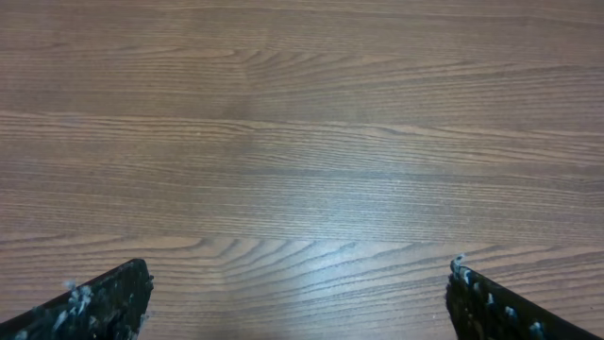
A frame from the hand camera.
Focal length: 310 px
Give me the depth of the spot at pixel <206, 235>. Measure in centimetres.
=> 36.4 centimetres from the camera.
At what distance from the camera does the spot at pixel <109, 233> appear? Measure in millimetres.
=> Approximately 359 millimetres.
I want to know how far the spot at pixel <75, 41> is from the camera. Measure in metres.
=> Roughly 0.458 metres from the viewpoint.
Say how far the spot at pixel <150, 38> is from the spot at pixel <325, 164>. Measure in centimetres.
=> Straight line: 33.4 centimetres.
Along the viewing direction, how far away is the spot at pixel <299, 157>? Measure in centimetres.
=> That's 40.6 centimetres.
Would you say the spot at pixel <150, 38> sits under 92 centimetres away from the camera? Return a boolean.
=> True
